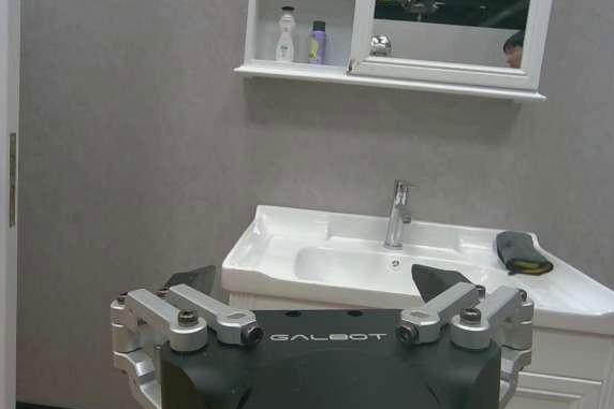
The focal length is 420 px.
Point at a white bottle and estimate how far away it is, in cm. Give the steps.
Position in the image: (287, 23)
Endpoints: (285, 61), (287, 7)
Size in the image = sqrt((287 - 285)^2 + (61 - 7)^2) = 54 px
Real size ≈ 13.9 cm
Depth = focal length * real size / size in the image = 420 * 13.9 / 54 = 108.1 cm
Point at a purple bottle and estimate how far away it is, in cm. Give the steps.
Position in the image: (318, 37)
Endpoints: (316, 64), (319, 21)
Size in the image = sqrt((319 - 316)^2 + (64 - 21)^2) = 43 px
Real size ≈ 11.2 cm
Depth = focal length * real size / size in the image = 420 * 11.2 / 43 = 109.4 cm
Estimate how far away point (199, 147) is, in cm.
122.3
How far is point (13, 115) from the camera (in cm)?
53.0
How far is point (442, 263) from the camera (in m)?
1.082
